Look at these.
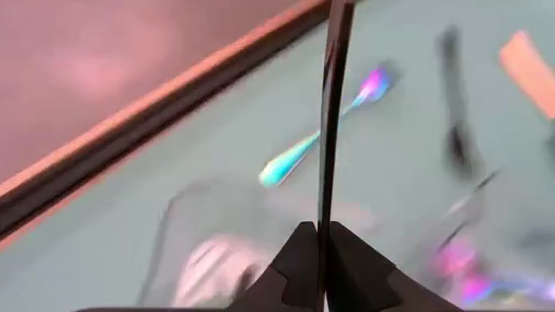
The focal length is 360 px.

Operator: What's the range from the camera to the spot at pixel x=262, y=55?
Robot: 361 mm.
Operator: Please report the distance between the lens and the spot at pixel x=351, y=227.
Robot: 312 mm.
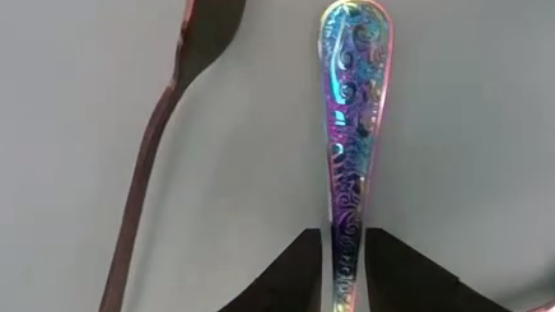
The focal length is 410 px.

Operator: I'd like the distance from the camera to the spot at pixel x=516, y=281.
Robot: 101 mm.
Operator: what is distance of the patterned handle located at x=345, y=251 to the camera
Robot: 106 mm.
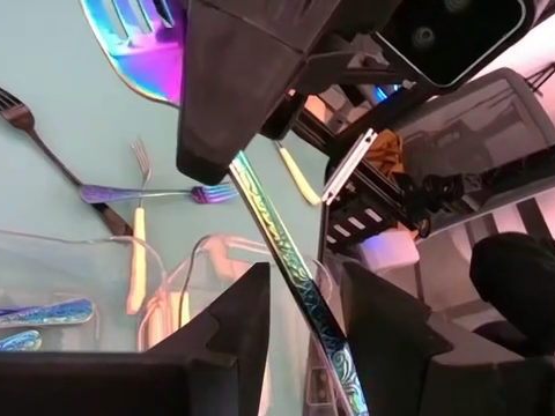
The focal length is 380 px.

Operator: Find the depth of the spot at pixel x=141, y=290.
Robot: 360 mm.
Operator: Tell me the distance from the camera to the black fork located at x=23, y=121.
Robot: 355 mm.
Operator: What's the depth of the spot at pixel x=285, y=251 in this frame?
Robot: 104 mm.
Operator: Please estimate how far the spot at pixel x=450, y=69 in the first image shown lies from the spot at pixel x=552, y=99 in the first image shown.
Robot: 138 mm.
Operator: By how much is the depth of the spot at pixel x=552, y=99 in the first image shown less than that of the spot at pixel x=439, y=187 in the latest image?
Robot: 378 mm.
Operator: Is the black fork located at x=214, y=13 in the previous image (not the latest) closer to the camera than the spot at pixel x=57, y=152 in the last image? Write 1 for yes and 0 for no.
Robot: 1
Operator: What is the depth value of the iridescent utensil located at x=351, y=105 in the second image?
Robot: 97 mm.
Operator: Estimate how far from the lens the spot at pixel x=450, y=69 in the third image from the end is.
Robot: 418 mm.
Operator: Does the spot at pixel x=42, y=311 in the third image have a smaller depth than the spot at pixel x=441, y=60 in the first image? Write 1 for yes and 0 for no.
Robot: 1
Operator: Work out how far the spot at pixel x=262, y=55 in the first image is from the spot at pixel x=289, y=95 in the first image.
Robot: 50 mm.
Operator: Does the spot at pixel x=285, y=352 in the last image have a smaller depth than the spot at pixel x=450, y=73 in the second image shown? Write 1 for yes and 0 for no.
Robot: 0
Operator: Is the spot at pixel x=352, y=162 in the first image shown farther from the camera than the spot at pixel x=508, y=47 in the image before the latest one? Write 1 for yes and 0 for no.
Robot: 1
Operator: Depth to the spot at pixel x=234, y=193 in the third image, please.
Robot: 514 mm.
